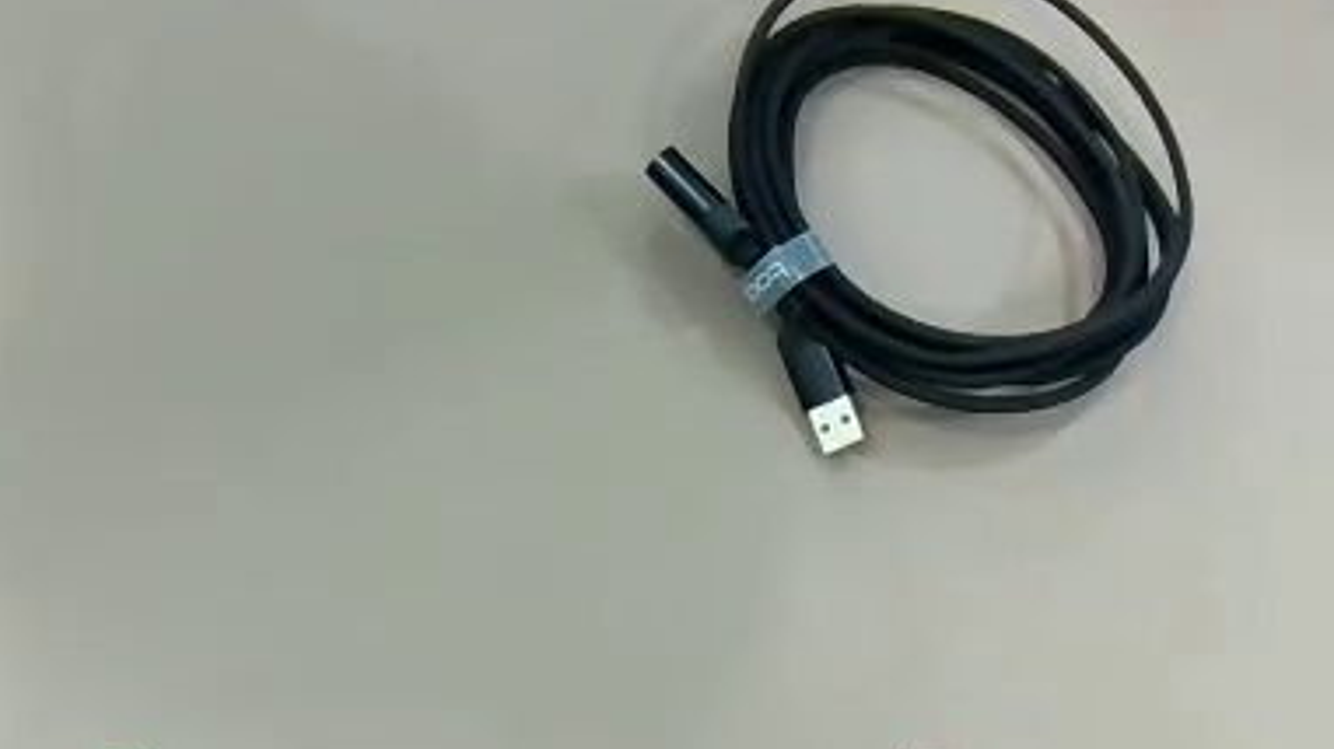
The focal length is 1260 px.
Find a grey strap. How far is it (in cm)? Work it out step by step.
Position in the image: (796, 257)
Endpoints: (746, 299), (821, 241)
Size in pixels = sqrt((821 - 746)**2 + (299 - 241)**2) = 95 px
True size ~ 2.4 cm
Distance from the camera = focal length * true size / size in pixels = 1260 * 2.4 / 95 = 31.8 cm
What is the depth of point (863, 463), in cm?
31.4
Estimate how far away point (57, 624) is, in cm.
29.5
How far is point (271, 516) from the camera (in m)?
0.305
